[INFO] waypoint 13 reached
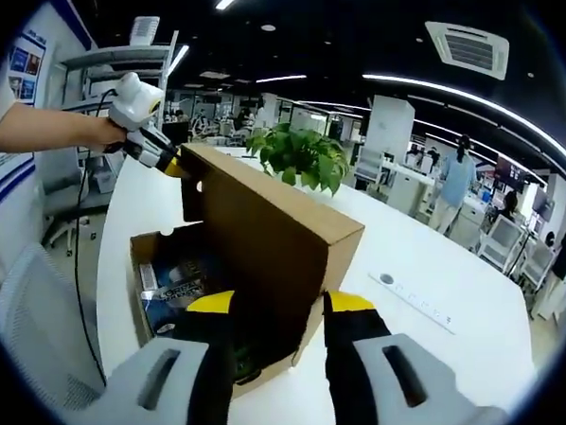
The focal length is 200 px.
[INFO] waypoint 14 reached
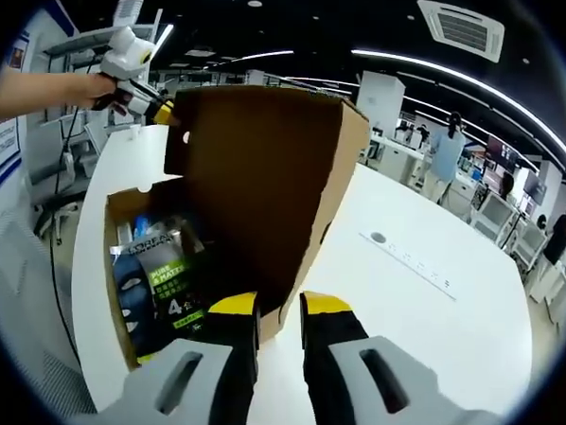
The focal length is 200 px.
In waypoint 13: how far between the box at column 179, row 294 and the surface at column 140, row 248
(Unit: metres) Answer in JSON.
{"value_m": 0.144}

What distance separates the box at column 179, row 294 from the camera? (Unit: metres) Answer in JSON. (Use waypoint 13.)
{"value_m": 0.229}

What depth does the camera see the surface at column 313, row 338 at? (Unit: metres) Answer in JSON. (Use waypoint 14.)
{"value_m": 0.065}

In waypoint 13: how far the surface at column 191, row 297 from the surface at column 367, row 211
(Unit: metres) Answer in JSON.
{"value_m": 0.781}

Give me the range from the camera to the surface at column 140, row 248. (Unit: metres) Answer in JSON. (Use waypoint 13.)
{"value_m": 0.295}

